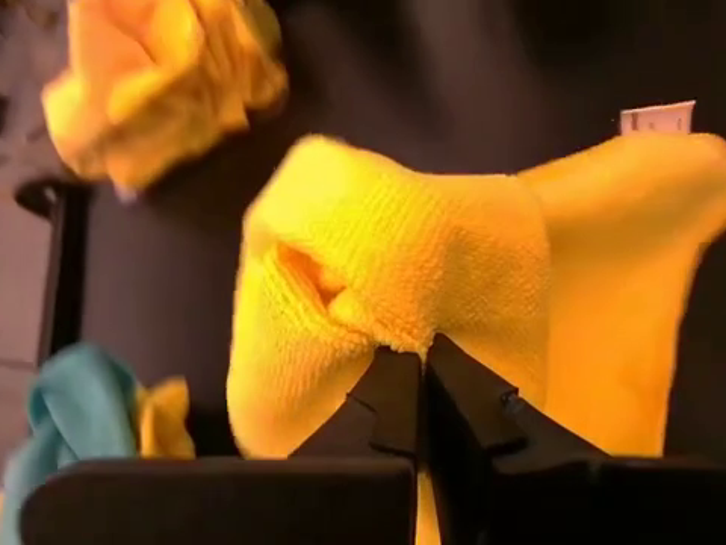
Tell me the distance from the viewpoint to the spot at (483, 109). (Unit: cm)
Close to 34.6 centimeters.
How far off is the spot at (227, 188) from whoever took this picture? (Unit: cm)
The camera is 45.0 centimeters from the spot at (227, 188).
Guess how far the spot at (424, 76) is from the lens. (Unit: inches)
I'd estimate 15.1 inches.
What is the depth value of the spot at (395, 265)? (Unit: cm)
Its depth is about 10.3 centimeters.
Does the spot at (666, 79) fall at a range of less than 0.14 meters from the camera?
no
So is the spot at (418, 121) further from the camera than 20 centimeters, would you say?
yes
